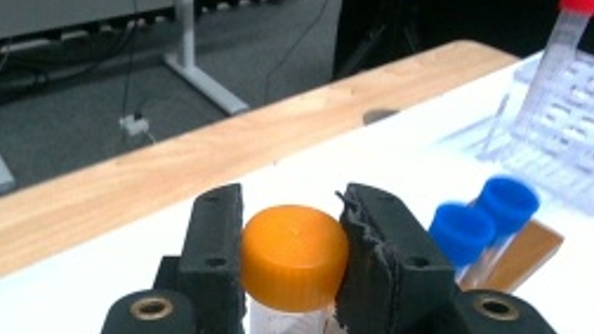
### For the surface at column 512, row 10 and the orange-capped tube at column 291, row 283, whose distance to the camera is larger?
The surface at column 512, row 10 is more distant.

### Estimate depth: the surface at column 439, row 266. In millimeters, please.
Its depth is about 74mm.

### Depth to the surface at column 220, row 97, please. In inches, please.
The depth is 66.5in.

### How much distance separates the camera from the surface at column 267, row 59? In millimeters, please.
Looks like 2050mm.

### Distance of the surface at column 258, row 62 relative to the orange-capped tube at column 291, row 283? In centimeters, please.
~198.3cm

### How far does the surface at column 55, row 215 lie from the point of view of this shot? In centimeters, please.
Roughly 33.3cm.

